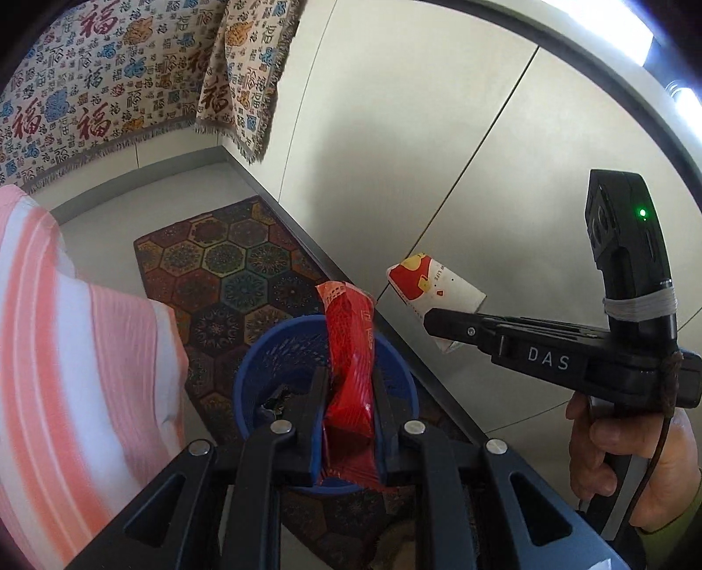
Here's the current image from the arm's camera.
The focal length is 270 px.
shallower of the surface at 484,140 and the red snack wrapper at 351,350 = the red snack wrapper at 351,350
depth reading for the surface at 217,89 = 569 mm
the surface at 120,373 depth estimate = 125 mm
depth at the surface at 490,294 = 395 mm
the surface at 184,220 camera range = 719 mm
camera depth of the surface at 170,289 = 586 mm
range the red snack wrapper at 351,350 to the surface at 499,393 = 484 mm
estimated 3D distance, the surface at 184,220 to the surface at 217,89 = 445 mm
